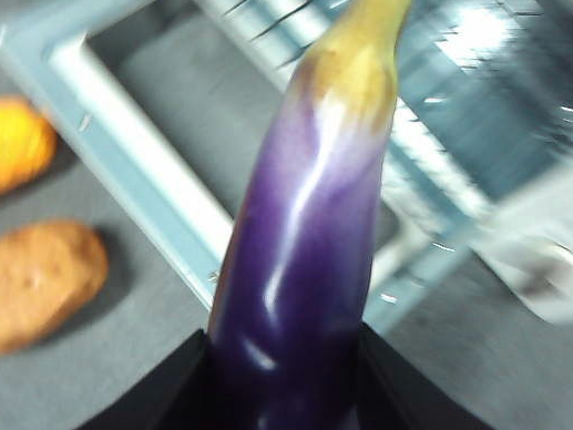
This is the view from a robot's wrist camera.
distance camera to the spot at 277,308 = 9.3 cm
depth to the potato located at 14,285 = 25.3 cm
distance camera to the spot at 6,270 = 25.5 cm
the eggplant located at 298,280 depth (from camera) = 9.3 cm
